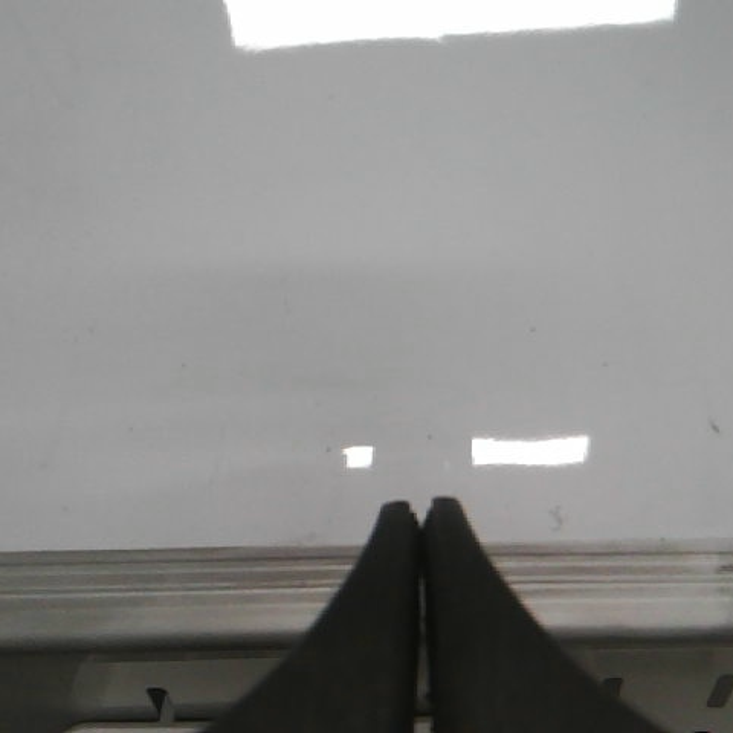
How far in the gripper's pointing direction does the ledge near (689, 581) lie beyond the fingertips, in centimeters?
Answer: 3.3
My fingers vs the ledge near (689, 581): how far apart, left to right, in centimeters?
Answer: right 5.7
